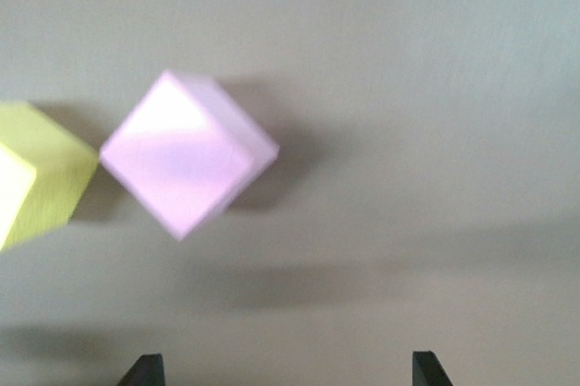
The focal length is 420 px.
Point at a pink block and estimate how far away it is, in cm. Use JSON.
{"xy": [188, 151], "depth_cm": 21.5}
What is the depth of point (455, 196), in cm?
26.3
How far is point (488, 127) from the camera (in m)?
0.250
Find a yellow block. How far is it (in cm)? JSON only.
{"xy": [29, 170], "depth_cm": 23.1}
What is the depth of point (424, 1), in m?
0.238
